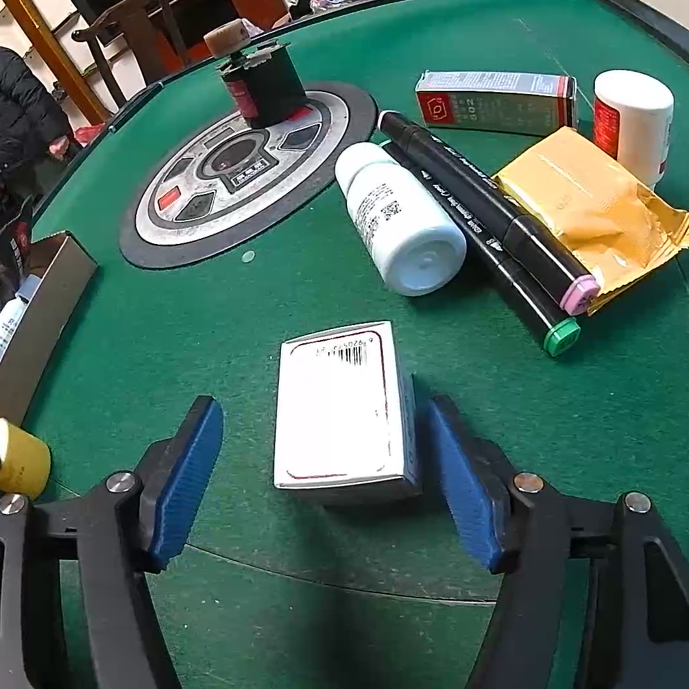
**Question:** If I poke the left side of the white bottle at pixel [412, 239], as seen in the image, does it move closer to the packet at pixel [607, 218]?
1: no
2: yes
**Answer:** 2: yes

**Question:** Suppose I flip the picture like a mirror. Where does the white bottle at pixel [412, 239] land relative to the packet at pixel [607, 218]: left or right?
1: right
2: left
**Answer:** 1: right

